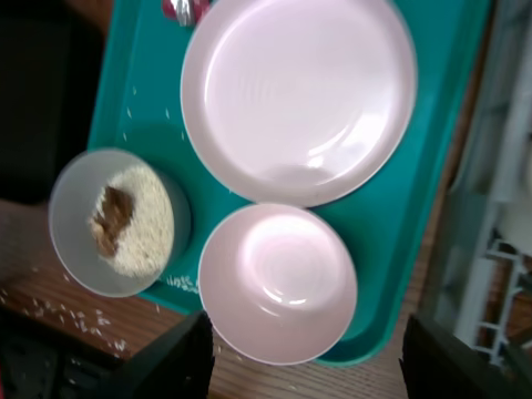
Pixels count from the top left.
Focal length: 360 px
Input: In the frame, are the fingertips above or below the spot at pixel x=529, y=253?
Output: below
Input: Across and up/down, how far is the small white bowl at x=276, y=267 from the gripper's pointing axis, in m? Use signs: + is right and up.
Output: [-0.026, -0.109]
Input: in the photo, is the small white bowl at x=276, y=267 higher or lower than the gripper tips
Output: higher
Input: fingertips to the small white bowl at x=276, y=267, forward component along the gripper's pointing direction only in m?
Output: 0.181
